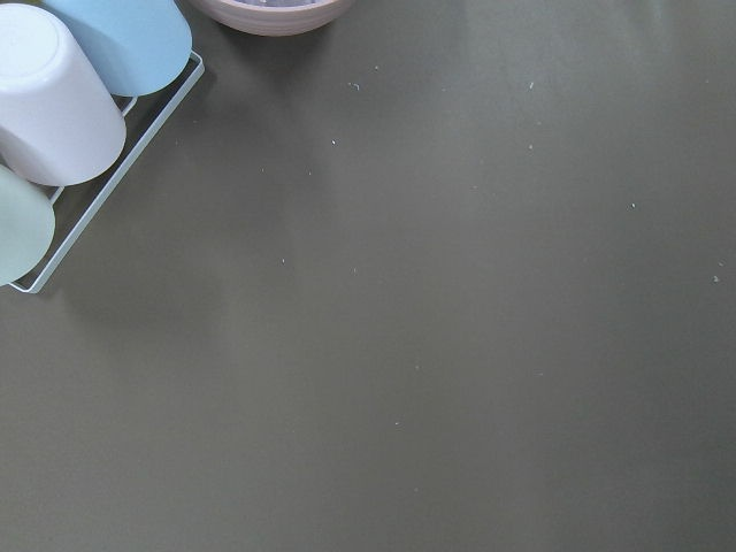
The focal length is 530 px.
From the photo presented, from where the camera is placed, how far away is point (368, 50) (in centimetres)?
47.4

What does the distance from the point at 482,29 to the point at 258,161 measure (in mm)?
243

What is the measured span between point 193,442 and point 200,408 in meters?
0.03

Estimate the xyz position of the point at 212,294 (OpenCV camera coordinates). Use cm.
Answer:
(-12.5, 1.3, 42.9)

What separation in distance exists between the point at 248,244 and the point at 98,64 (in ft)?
0.55

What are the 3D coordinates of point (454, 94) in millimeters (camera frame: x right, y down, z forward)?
(78, -167, 483)

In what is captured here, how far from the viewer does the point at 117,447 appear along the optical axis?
1.332 feet

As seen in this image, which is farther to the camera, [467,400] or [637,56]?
[637,56]

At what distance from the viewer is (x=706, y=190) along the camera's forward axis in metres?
0.52

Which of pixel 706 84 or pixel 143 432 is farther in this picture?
pixel 706 84

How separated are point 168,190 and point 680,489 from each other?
51.7 centimetres

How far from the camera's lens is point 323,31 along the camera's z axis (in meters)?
0.47

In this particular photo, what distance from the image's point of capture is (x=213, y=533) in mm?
411

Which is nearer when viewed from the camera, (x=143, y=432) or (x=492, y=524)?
(x=143, y=432)

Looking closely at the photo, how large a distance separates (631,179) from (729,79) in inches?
6.34

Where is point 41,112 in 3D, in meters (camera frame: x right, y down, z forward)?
(-0.175, -0.089, 0.285)

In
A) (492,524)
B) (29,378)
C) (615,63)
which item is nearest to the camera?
(29,378)

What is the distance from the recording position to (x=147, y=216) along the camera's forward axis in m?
0.43

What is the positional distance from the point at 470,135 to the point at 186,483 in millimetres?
376

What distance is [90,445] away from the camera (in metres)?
0.40

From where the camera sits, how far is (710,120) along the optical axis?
0.53m

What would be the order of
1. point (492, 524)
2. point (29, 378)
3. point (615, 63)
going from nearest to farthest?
point (29, 378) < point (492, 524) < point (615, 63)

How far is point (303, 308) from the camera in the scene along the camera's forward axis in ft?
1.45
